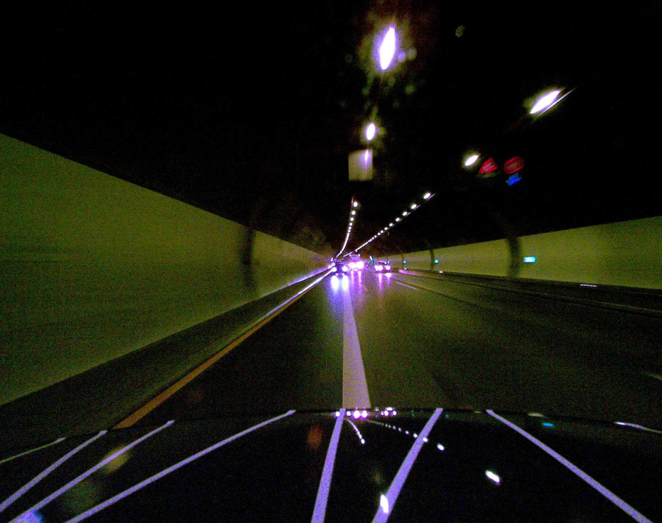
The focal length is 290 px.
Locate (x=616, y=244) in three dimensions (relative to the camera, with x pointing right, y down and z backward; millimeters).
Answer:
(13513, -774, -12977)

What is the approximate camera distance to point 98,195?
15.4 ft

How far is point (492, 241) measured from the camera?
78.6 ft

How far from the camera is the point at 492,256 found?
24.4 metres

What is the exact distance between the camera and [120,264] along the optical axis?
524 centimetres

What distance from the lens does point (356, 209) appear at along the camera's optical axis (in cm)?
3392

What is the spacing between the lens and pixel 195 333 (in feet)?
22.5

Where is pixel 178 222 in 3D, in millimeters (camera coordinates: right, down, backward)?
(-3586, -904, -6948)

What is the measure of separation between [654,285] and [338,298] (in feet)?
43.0

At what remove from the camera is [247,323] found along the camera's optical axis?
8057 mm

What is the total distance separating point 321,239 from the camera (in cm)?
3725

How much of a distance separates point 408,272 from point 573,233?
18.6 meters

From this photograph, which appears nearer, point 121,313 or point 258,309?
point 121,313

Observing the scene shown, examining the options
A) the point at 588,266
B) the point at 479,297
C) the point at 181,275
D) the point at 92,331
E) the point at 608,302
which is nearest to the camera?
the point at 92,331

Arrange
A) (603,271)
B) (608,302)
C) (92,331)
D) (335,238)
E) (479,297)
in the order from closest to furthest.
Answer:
(92,331)
(608,302)
(479,297)
(603,271)
(335,238)

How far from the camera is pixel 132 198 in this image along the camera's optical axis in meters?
5.40

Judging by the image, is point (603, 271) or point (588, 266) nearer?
point (603, 271)

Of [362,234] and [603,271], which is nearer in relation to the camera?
[603,271]

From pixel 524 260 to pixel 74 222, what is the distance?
2348 cm

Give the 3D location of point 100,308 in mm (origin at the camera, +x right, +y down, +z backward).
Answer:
(-3674, 754, -4727)

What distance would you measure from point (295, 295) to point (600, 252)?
15.5m

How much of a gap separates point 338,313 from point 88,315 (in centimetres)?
637

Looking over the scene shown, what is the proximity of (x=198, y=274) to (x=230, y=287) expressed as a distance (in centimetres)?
205
